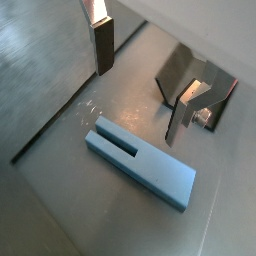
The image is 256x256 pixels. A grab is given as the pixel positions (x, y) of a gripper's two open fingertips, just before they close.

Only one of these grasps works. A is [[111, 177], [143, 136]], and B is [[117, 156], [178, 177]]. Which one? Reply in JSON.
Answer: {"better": "A", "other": "too_narrow"}

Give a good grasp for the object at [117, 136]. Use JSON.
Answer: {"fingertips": [[124, 184], [146, 138]]}

